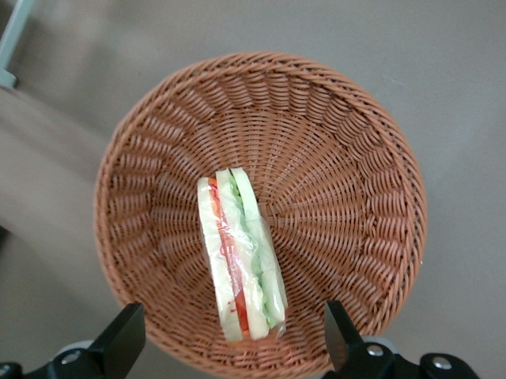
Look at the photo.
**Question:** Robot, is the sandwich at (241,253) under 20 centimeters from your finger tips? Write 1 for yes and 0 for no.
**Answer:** 1

